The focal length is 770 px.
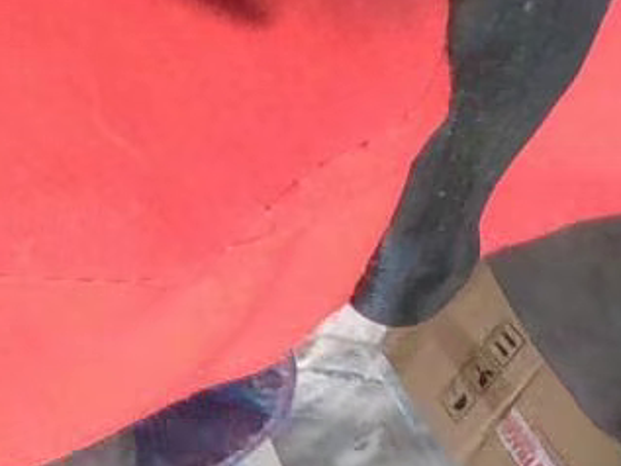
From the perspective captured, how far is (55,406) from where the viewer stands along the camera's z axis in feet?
0.245

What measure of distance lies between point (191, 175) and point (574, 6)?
0.108ft

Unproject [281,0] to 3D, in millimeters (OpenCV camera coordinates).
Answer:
(-2, -17, 58)

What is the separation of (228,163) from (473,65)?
21 millimetres

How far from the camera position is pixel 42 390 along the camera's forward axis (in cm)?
7.3

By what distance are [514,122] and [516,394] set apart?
38.38 inches

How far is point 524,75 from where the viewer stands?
6.4cm

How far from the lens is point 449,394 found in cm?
107.3

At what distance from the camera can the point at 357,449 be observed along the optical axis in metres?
1.366

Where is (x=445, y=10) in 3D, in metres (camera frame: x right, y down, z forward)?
(0.010, -0.016, 0.060)

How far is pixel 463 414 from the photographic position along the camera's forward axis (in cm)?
104.8

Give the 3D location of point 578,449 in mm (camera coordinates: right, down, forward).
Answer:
(315, 256, 902)

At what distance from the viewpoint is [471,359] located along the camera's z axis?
105.3 centimetres

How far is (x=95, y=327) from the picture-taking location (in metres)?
0.069

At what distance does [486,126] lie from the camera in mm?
66

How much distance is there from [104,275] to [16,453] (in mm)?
35
